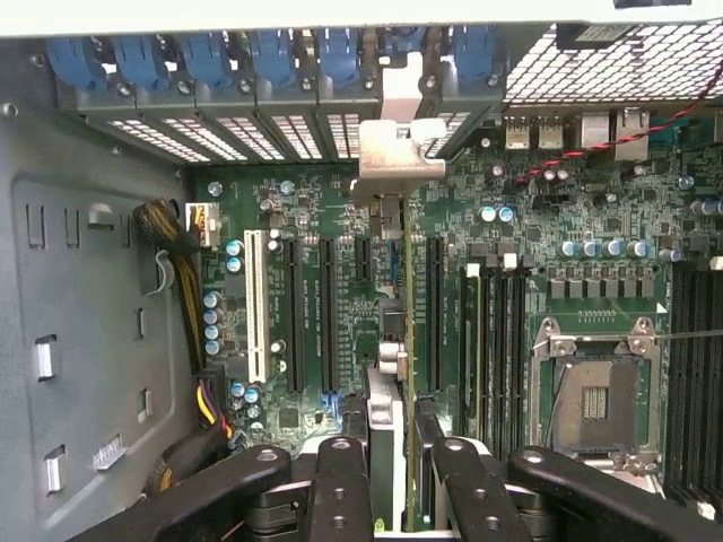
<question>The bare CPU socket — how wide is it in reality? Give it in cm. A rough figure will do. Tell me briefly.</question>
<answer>5 centimetres</answer>
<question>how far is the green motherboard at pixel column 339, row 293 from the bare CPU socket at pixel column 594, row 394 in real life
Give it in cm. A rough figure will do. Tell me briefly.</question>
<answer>Estimated: 16 centimetres.</answer>
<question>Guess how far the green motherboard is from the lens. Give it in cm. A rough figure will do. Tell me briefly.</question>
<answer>Looks like 26 centimetres.</answer>
